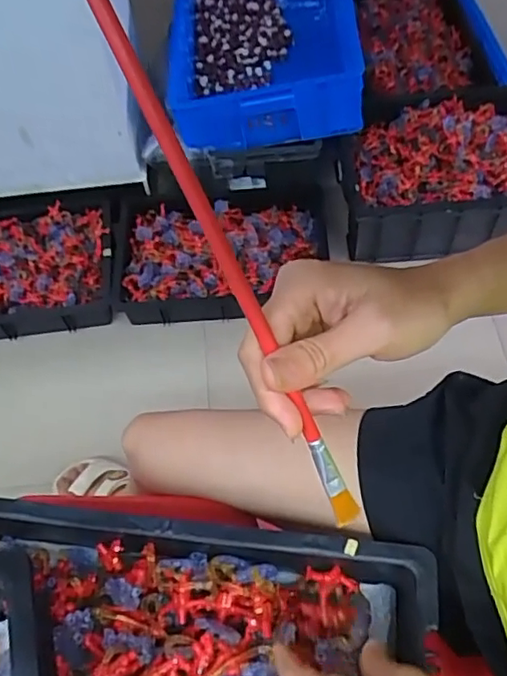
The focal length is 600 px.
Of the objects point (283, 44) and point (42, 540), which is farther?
point (283, 44)

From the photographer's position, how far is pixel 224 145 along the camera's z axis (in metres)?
1.398

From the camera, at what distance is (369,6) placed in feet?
5.554

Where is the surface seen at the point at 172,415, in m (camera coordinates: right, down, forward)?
(-0.085, 0.082, 0.635)

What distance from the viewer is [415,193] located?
1.267 meters

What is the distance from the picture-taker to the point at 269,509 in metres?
0.577

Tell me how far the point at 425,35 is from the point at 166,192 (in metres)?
0.815

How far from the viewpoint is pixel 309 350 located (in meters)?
0.264

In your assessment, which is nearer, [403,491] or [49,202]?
[403,491]

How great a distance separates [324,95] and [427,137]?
0.247m

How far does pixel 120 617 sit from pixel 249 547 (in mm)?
125

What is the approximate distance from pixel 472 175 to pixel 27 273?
0.986 m

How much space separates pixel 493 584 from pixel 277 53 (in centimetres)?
148.7

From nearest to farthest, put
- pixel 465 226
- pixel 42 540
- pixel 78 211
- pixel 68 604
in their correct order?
pixel 68 604, pixel 42 540, pixel 465 226, pixel 78 211

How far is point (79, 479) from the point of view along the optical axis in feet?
3.571

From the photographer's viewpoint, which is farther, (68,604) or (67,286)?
(67,286)

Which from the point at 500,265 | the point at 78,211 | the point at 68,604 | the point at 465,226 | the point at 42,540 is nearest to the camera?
the point at 500,265

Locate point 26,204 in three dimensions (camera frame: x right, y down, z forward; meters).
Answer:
(-0.548, -0.323, 1.473)

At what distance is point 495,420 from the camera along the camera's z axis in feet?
1.651

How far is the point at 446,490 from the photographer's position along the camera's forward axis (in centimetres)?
50.9

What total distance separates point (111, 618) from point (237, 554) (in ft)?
0.403

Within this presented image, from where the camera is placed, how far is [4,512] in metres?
0.528

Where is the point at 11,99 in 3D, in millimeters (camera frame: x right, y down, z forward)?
(-501, -495, 1269)
